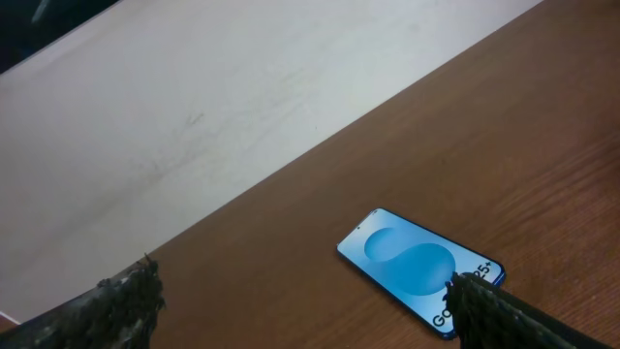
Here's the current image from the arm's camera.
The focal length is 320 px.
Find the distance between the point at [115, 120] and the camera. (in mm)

That's 530 mm.

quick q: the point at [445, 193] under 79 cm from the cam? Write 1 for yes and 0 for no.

1

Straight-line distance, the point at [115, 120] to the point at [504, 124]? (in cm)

About 59.3 cm, straight-line.

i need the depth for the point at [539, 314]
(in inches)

Approximately 2.6 in.

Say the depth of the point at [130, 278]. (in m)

0.088 m from the camera.

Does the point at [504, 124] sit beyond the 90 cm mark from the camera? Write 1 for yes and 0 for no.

0

